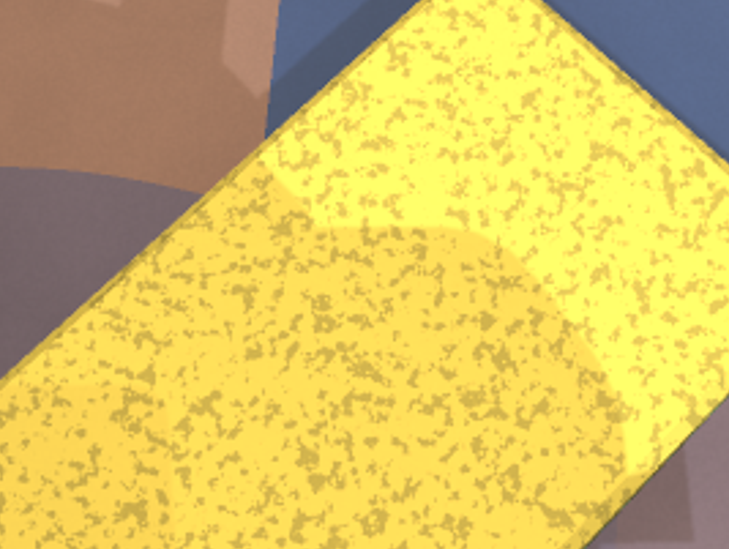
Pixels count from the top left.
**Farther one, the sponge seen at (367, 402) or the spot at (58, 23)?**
spot at (58, 23)

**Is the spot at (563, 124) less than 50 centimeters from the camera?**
yes

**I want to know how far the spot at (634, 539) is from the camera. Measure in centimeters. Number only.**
19.5

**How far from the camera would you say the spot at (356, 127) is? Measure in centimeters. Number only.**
19.0

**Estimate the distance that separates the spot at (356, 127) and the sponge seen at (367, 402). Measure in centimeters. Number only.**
3.9

